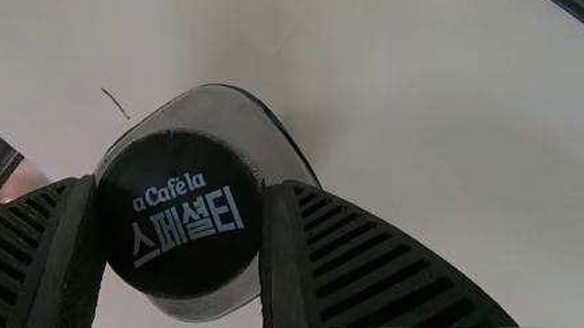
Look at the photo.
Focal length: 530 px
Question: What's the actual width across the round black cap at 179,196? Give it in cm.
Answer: ~3.5cm

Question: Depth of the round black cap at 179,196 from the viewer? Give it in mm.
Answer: ~111mm

